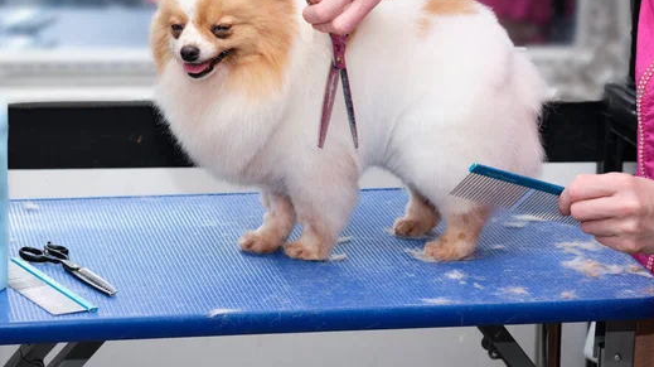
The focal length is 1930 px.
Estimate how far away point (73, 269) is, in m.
1.794
